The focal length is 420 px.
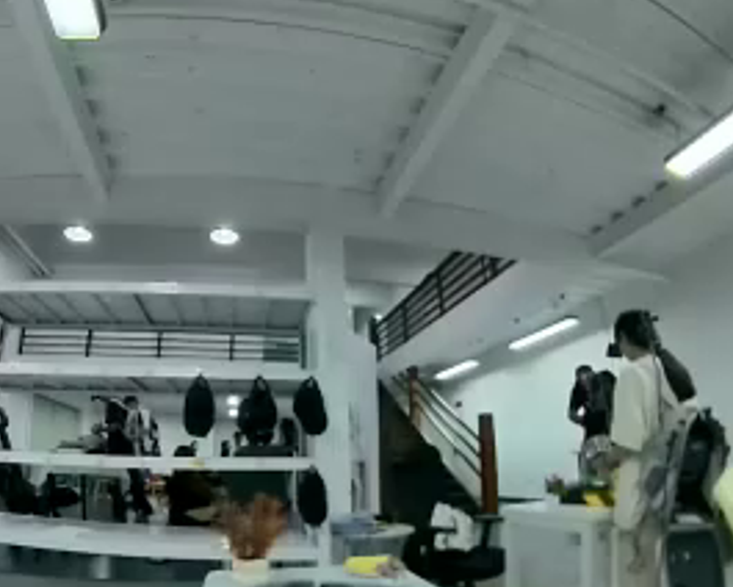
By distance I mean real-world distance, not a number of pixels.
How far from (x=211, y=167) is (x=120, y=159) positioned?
605 millimetres

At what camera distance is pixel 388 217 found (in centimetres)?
310.5

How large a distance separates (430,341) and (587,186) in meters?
3.989

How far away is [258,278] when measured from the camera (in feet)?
16.772

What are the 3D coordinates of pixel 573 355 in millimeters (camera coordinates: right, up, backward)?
(2592, -702, -4975)

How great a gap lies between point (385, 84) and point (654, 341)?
1792 mm

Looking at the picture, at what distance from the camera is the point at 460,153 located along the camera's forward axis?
274.9cm

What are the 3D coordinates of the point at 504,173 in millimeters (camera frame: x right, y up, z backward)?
(974, 860, -2950)

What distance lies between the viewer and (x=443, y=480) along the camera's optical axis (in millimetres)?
2502

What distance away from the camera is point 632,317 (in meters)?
1.659

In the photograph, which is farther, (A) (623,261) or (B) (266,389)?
(A) (623,261)

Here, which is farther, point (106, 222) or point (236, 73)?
point (106, 222)

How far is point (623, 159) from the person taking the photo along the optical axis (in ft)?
9.014

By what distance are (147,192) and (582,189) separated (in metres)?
3.135

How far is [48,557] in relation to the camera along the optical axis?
6.461 feet

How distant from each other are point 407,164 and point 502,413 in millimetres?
4536

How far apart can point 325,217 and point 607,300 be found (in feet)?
11.810

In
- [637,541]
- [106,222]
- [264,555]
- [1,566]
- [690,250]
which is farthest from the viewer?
[690,250]

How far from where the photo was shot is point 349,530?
5.647 feet

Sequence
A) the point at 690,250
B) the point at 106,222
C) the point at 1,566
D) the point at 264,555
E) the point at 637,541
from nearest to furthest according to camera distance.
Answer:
the point at 264,555 → the point at 637,541 → the point at 1,566 → the point at 106,222 → the point at 690,250

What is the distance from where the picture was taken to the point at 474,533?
2328 mm

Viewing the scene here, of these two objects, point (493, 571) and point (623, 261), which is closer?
point (493, 571)

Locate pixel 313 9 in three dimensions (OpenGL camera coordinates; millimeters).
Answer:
(-202, 1294, -1763)
